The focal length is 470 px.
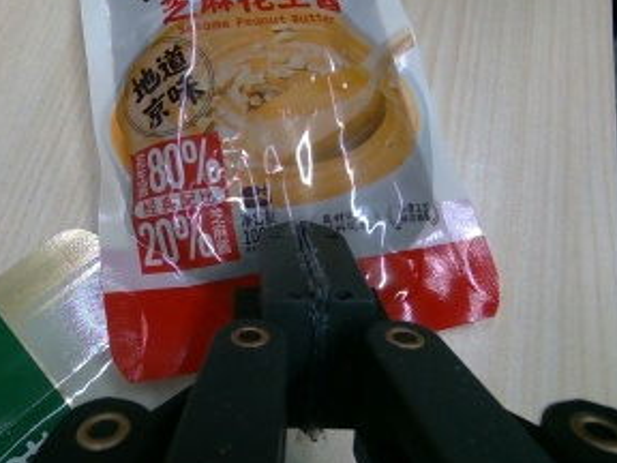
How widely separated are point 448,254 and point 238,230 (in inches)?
2.06

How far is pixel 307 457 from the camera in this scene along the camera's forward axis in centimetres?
9.9

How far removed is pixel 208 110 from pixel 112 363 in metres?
0.061

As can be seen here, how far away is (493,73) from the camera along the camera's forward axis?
149 millimetres

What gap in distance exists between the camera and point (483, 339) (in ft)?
0.394

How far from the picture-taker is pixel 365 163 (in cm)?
11.2

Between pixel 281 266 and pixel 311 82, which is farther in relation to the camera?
pixel 311 82

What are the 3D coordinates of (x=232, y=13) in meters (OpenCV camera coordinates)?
(-0.019, -0.053, 0.113)

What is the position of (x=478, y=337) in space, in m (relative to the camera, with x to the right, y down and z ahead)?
(0.042, 0.026, 0.120)

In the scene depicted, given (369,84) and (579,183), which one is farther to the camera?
(579,183)

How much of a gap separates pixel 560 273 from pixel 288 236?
82 millimetres

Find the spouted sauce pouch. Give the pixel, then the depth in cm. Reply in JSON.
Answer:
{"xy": [275, 146], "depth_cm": 10.6}

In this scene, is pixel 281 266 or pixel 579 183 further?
pixel 579 183

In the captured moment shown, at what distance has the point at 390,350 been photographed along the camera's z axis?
0.069 metres

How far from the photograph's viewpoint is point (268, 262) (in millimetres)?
82

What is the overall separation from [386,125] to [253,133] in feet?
0.112

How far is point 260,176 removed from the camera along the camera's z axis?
10.5 centimetres

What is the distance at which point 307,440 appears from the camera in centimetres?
9.9
